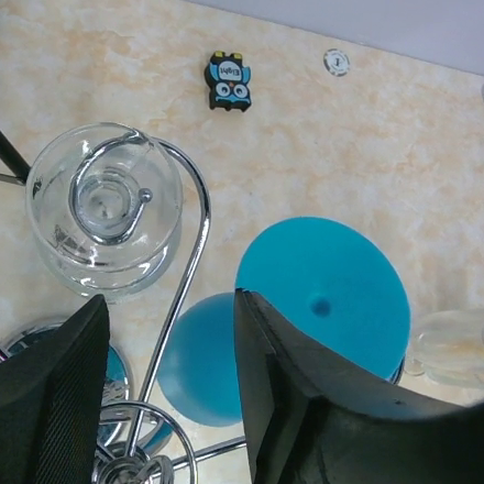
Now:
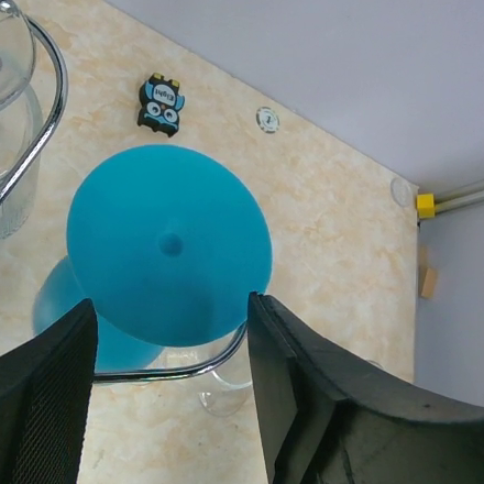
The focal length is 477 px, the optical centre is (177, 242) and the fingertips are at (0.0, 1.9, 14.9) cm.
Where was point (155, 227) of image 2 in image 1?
[304, 294]
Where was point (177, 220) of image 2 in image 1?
[322, 280]
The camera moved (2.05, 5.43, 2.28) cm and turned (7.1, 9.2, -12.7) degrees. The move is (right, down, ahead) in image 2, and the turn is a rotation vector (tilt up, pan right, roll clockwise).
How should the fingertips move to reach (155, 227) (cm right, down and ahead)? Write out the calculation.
Same point in image 1: (304, 294)
Lens distortion: small
With the camera's turn undone = (304, 294) rotated by (-7.1, -9.2, 12.7) degrees = (206, 371)
Disparity in y = 371 - 227 = 144 px
Pixels from centre = 371 - 242 = 129 px
Depth = (focal length * move down - pixels from centre * move ahead) / disparity = (477 * 5.43 - 129 * 2.28) / 144 = (2590.11 - 294.12) / 144 = 2295.99 / 144 = 15.9 cm
Right of the camera = (x - centre x) * depth / focal length = (155 - 177) * 15.9 / 477 = -0.7 cm
Down from the camera = (y - centre y) * depth / focal length = (227 - 242) * 15.9 / 477 = -0.5 cm
From the fingertips = (right, down, depth) - fingertips = (-0.7, -0.5, 15.9) - (0.0, 1.9, 14.9) = (-0.7, -2.4, 1.0) cm
Is that point where the fingertips would close? no
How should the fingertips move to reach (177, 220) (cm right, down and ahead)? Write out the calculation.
Same point in image 1: (322, 280)
Lens distortion: small
With the camera's turn undone = (322, 280) rotated by (-7.1, -9.2, 12.7) degrees = (226, 360)
Disparity in y = 360 - 220 = 140 px
Pixels from centre = 360 - 242 = 118 px
Depth = (focal length * move down - pixels from centre * move ahead) / disparity = (477 * 5.43 - 118 * 2.28) / 140 = (2590.11 - 269.04) / 140 = 2321.07 / 140 = 16.6 cm
Right of the camera = (x - centre x) * depth / focal length = (177 - 177) * 16.6 / 477 = 0.0 cm
Down from the camera = (y - centre y) * depth / focal length = (220 - 242) * 16.6 / 477 = -0.8 cm
From the fingertips = (right, down, depth) - fingertips = (0.0, -0.8, 16.6) - (0.0, 1.9, 14.9) = (0.0, -2.7, 1.7) cm
Is that point where the fingertips would close? no
